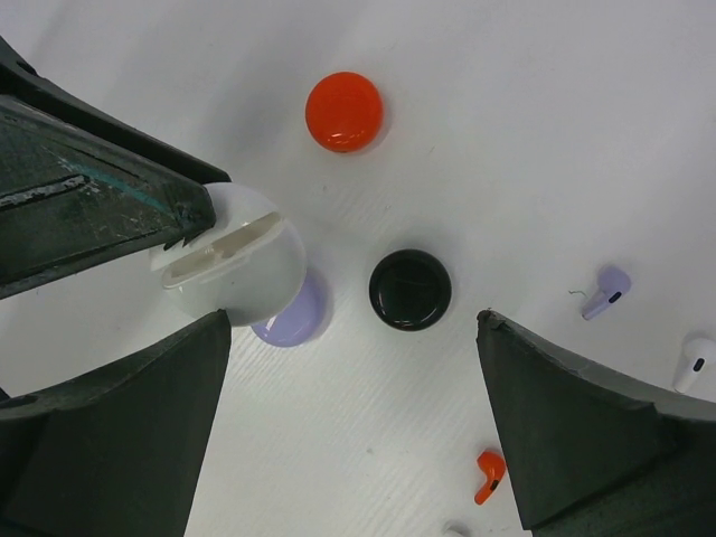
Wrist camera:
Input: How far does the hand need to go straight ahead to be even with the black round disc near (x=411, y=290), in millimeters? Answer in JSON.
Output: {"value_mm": 69}
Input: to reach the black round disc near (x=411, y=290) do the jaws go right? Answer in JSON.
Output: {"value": true}
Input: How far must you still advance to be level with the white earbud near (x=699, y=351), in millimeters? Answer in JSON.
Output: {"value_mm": 34}
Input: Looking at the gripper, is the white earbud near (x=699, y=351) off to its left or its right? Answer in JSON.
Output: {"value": "right"}
